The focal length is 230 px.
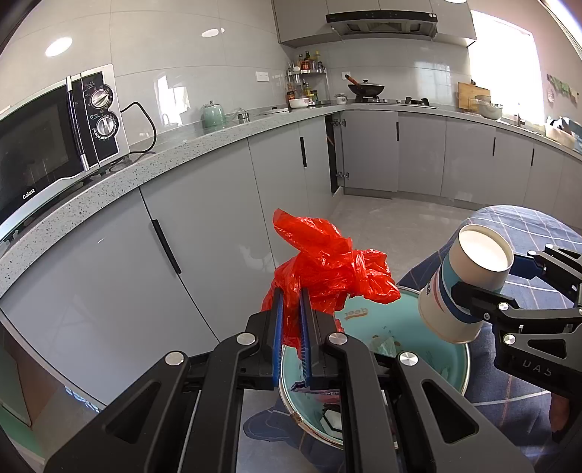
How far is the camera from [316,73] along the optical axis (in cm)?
182.2

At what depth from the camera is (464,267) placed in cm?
12.3

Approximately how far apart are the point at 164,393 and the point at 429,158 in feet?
6.33

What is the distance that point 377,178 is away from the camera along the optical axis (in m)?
1.77

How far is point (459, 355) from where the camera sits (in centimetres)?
19.0

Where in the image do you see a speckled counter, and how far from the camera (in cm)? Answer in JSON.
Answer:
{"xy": [103, 195], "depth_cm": 30.0}

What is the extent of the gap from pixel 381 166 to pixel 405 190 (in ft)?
0.94

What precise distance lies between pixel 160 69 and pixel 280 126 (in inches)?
29.36

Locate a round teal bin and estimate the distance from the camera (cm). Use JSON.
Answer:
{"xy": [412, 321], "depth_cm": 29.1}

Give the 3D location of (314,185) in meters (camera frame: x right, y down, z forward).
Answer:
(0.132, -0.287, 1.261)

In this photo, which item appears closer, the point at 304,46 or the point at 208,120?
the point at 208,120

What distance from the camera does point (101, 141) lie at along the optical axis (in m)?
0.36

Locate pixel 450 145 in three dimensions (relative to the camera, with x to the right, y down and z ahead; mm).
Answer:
(1216, -691, 1334)

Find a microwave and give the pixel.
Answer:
(47,143)

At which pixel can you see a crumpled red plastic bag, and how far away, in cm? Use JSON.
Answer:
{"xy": [326, 265], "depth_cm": 11.7}

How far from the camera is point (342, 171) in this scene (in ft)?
6.14

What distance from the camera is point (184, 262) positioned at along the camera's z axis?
1.752ft

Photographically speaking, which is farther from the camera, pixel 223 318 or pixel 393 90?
pixel 393 90

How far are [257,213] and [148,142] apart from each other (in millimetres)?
680

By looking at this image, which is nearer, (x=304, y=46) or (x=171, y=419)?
(x=171, y=419)

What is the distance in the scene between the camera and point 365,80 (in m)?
1.58
